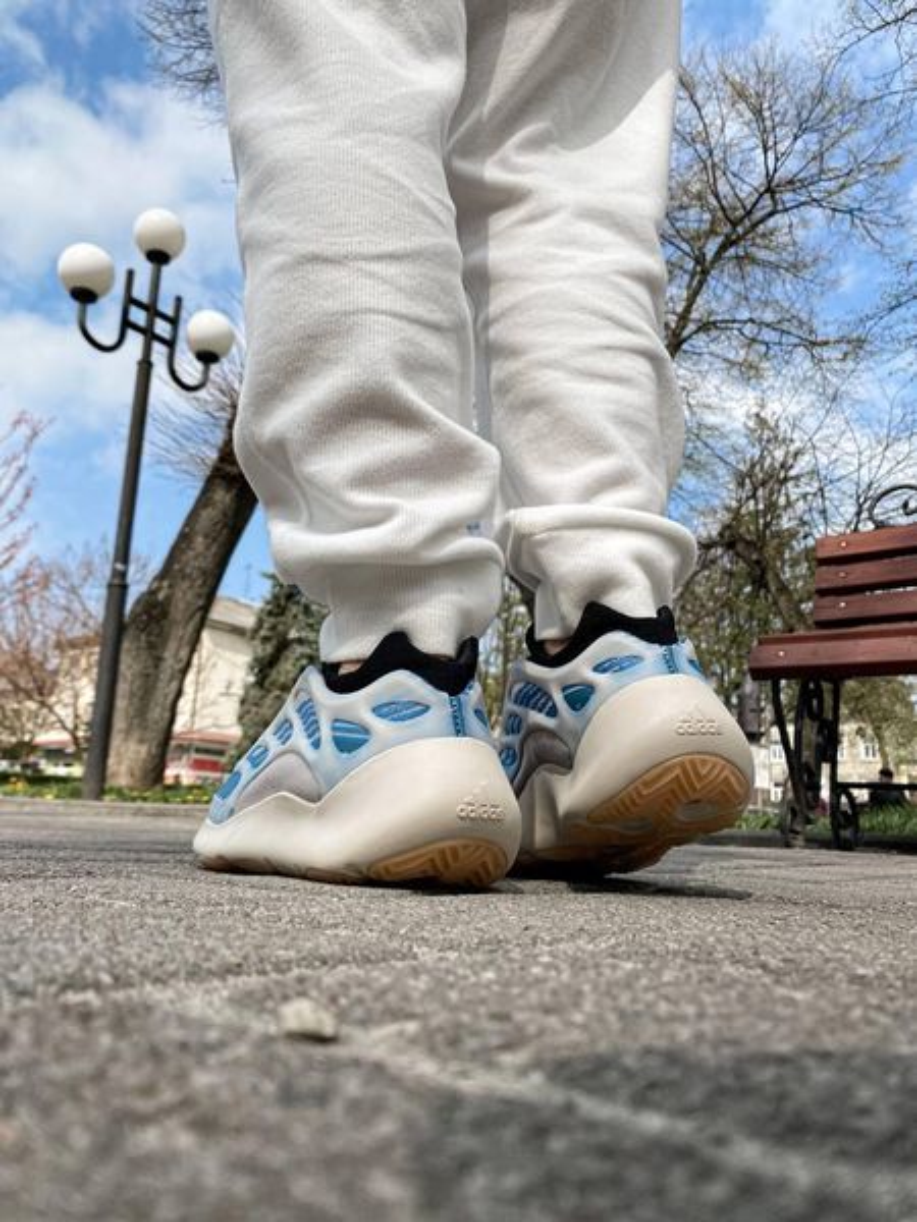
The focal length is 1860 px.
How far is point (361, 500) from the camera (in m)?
0.95
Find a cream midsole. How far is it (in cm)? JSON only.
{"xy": [378, 811], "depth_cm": 89.4}
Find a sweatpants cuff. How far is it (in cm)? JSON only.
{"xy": [594, 561], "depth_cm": 102.8}
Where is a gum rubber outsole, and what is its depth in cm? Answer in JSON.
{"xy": [398, 866], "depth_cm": 89.3}
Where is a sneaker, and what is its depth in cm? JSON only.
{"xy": [369, 779], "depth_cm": 91.0}
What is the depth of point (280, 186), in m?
0.98
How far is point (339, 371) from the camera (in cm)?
95.7
